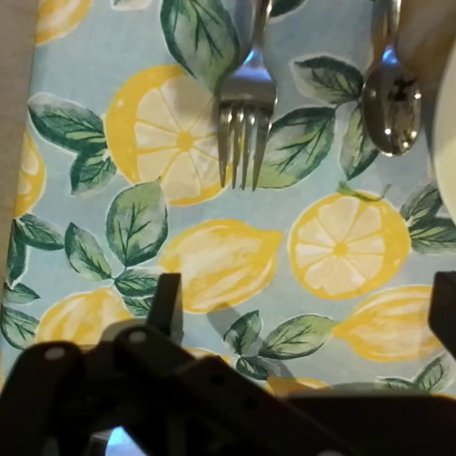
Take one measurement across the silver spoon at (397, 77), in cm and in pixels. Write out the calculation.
Physical size ~ 2.2 cm
Edges: (366, 77), (415, 77)
Size in the image = 415 - 366 = 49 px
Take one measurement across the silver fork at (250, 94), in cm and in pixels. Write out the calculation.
Physical size ~ 2.8 cm
Edges: (219, 93), (276, 95)
Size in the image = sqrt((276 - 219)**2 + (95 - 93)**2) = 57 px
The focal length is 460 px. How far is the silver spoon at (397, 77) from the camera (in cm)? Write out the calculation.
Depth = focal length * physical size / size in the image = 460 * 2.2 / 49 = 20.7 cm
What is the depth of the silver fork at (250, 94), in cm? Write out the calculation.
Depth = focal length * physical size / size in the image = 460 * 2.8 / 57 = 22.6 cm
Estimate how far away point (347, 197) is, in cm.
26.9
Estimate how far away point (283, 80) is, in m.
0.233
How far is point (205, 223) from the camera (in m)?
0.277
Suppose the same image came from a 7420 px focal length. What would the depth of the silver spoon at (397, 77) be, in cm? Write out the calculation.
Depth = focal length * physical size / size in the image = 7420 * 2.2 / 49 = 333.1 cm
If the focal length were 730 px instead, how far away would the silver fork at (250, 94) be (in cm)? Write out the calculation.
Depth = focal length * physical size / size in the image = 730 * 2.8 / 57 = 35.9 cm
